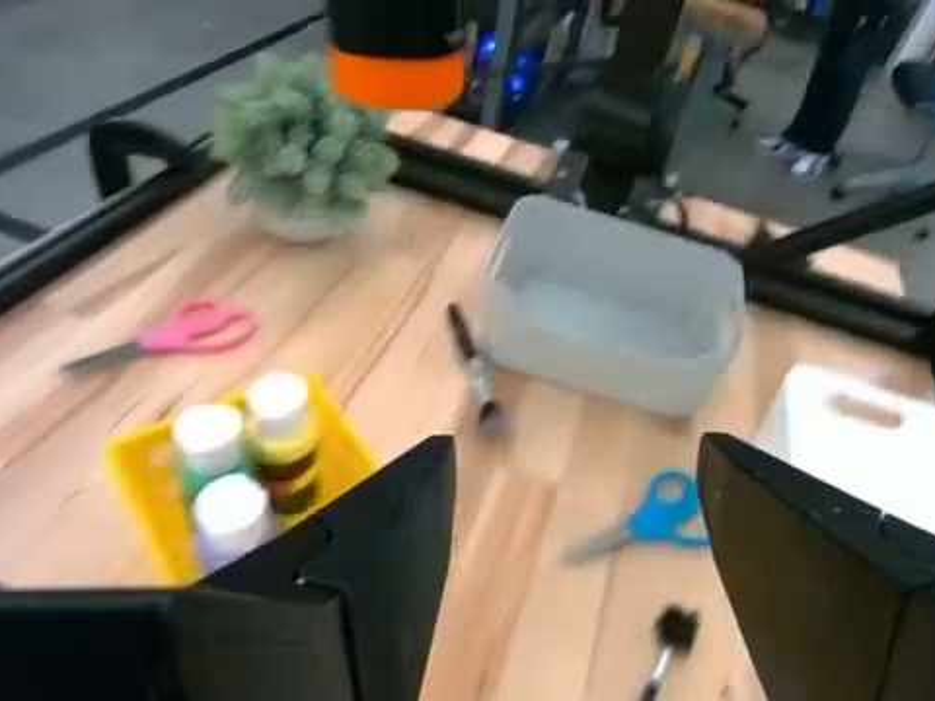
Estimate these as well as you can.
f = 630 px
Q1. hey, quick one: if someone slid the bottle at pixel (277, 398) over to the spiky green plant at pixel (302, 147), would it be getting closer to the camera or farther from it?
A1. farther

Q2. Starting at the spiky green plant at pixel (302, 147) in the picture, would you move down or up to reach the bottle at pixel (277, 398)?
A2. down

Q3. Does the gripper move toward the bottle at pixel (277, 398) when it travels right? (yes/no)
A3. no

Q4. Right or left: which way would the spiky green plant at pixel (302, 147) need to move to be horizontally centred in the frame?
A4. right

